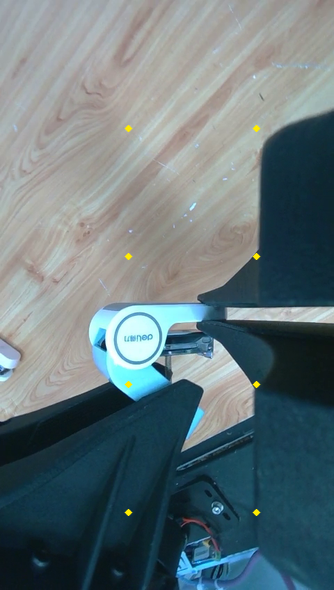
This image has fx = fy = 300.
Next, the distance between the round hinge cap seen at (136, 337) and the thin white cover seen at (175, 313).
2.1 cm.
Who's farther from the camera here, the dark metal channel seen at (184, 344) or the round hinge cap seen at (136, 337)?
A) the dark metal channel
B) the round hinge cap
A) the dark metal channel
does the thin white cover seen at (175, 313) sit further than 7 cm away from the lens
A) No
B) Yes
B) Yes
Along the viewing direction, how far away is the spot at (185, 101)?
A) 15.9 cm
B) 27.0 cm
B) 27.0 cm
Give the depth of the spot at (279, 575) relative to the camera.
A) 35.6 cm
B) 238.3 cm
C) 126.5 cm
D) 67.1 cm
A) 35.6 cm
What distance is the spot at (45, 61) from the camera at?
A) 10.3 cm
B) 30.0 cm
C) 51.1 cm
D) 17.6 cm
B) 30.0 cm
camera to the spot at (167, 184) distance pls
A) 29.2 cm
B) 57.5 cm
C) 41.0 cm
A) 29.2 cm
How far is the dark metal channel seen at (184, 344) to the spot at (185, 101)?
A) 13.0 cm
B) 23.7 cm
B) 23.7 cm
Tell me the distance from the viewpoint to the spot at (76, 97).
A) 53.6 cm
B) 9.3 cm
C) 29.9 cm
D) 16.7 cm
C) 29.9 cm
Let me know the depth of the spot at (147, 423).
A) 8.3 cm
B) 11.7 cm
B) 11.7 cm
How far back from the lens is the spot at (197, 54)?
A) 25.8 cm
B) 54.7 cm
A) 25.8 cm
